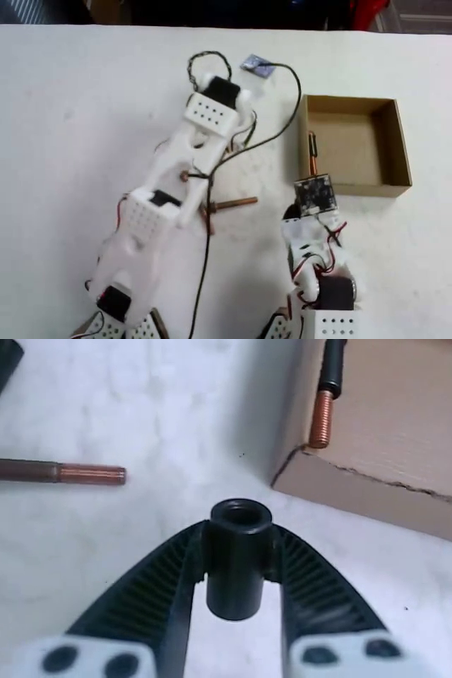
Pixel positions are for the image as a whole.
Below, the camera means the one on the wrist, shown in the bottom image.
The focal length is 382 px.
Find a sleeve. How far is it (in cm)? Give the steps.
Position in the image: (239, 560)
Edges: (239, 499), (239, 620)
Size in the image = 620 - 499 = 121 px
True size: about 4.1 cm
Depth = focal length * true size / size in the image = 382 * 4.1 / 121 = 12.9 cm
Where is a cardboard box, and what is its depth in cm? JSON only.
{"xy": [379, 502], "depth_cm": 17.3}
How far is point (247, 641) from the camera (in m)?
0.167
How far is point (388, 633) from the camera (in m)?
0.081
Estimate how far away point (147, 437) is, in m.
0.194
